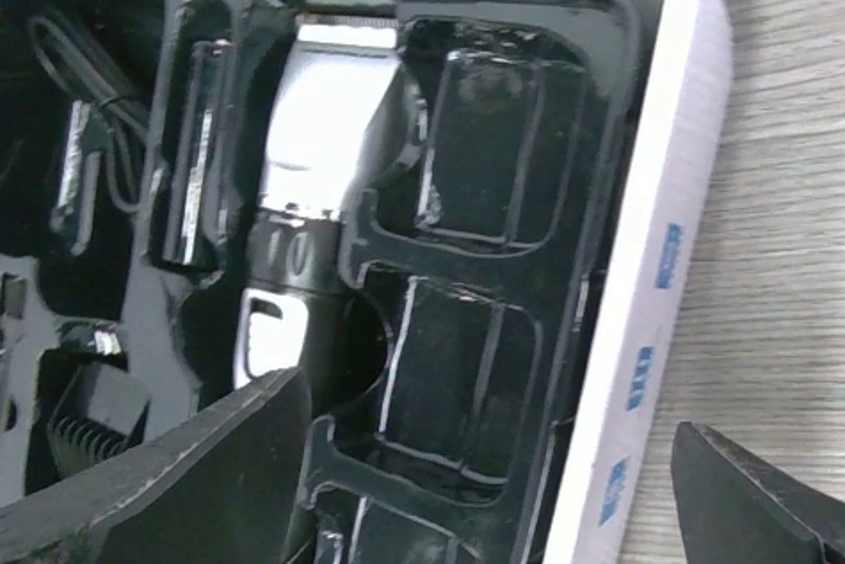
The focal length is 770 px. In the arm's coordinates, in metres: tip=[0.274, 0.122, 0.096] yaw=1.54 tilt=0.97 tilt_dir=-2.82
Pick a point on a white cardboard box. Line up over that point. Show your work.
White cardboard box: at (685, 80)
Spot straight below the gripper: (537, 424)
Offset right in the picture ≈ 0.034 m
Offset up in the picture ≈ 0.073 m
Picture right, in the arm's axes = (cos(yaw), sin(yaw)) = (cos(1.54), sin(1.54)) = (0.031, 1.000)
Picture up, in the arm's axes = (-sin(yaw), cos(yaw)) = (-1.000, 0.031)
Move = offset right · picture right + offset up · picture up = 0.034 · (0.031, 1.000) + 0.073 · (-1.000, 0.031) = (-0.072, 0.036) m
Goal = tip + move = (0.274, 0.122) + (-0.072, 0.036) = (0.202, 0.158) m
Length of the move = √((-0.072)² + 0.036²) = 0.080 m
Lined up to begin with (within 0.02 m)? 0.080 ≥ 0.02, so no
